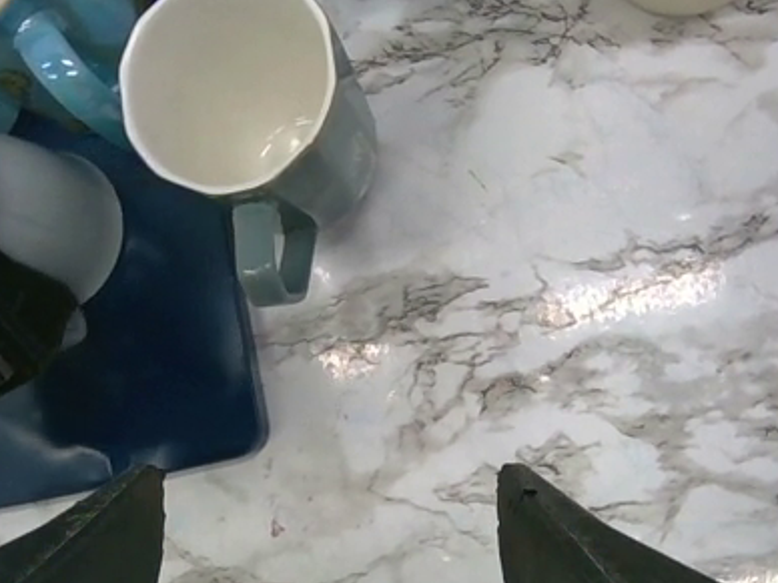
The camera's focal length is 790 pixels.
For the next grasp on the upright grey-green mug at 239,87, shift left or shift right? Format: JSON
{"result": "left"}
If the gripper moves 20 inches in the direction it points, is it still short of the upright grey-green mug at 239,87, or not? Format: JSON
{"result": false}
